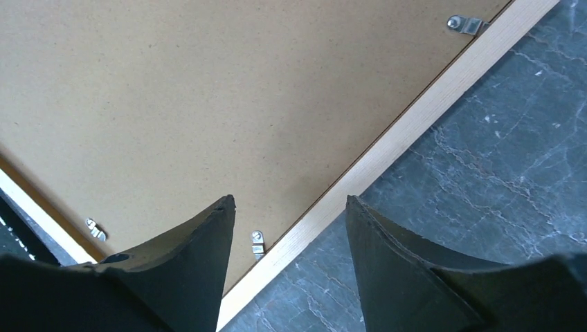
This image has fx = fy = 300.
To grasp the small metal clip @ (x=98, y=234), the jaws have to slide left.
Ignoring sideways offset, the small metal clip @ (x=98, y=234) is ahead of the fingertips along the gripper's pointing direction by 1.2 inches.
